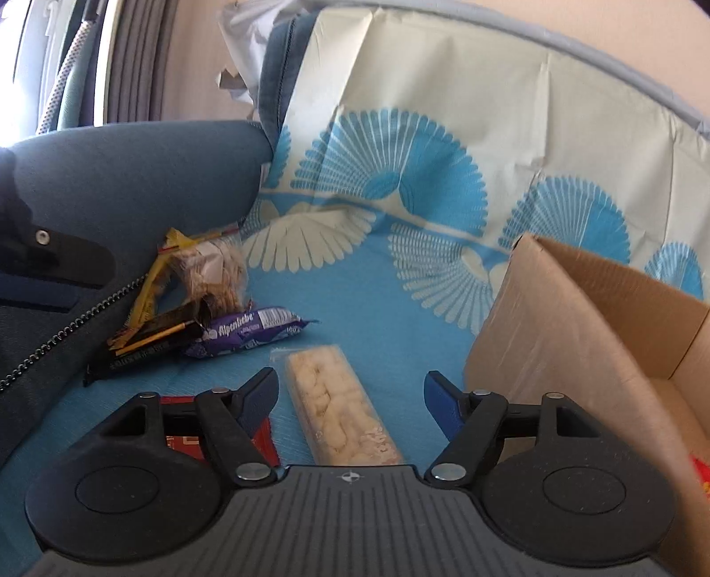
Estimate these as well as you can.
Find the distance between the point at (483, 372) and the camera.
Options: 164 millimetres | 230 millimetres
230 millimetres
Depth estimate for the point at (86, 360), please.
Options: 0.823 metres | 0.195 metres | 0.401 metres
0.195 metres
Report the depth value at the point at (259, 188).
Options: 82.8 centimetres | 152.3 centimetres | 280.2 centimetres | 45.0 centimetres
45.0 centimetres
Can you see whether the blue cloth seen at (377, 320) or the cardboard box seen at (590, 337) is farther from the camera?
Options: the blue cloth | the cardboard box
the blue cloth
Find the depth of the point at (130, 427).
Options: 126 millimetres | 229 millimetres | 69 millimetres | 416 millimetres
69 millimetres
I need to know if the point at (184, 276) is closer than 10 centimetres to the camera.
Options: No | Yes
No
